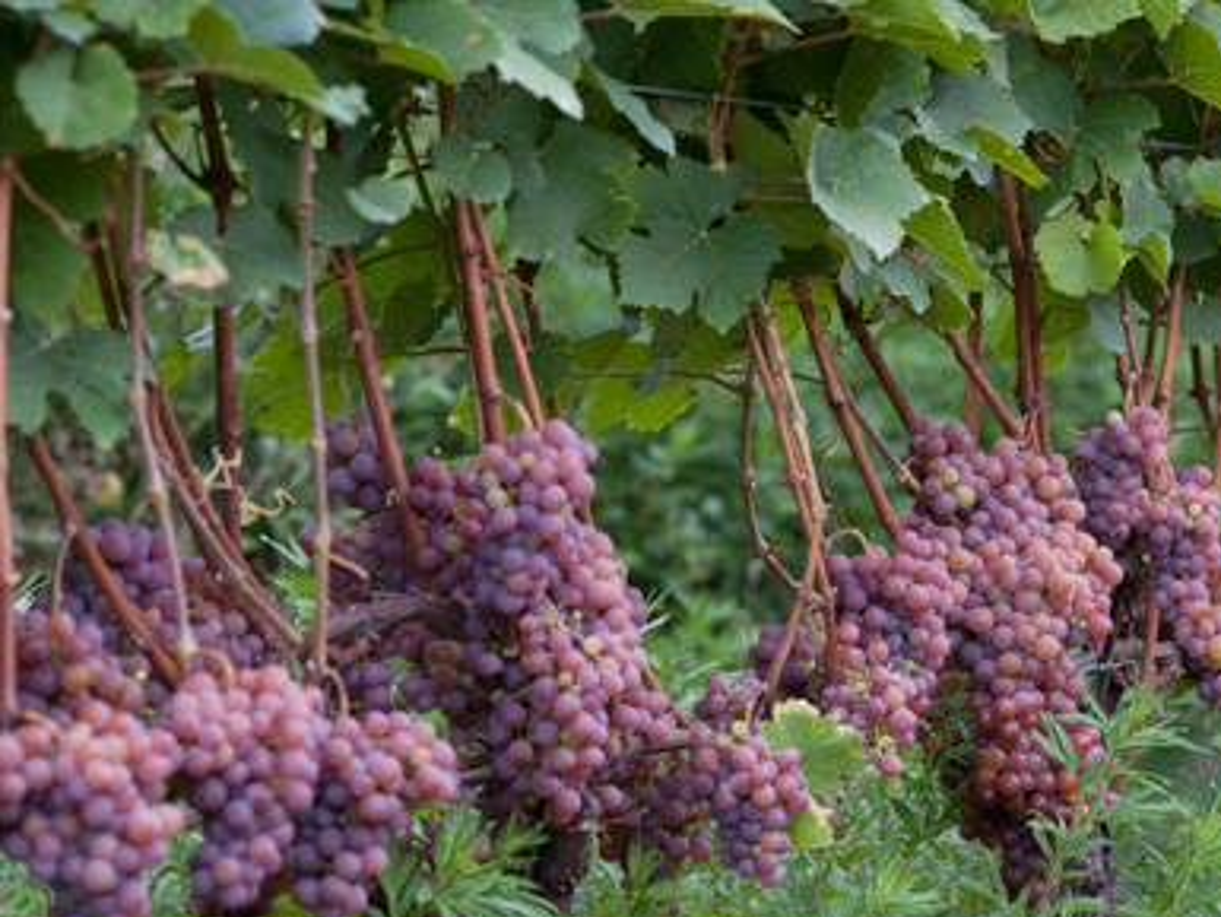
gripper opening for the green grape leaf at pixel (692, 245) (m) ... 0.08
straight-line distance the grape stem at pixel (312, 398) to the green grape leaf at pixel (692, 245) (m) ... 0.23
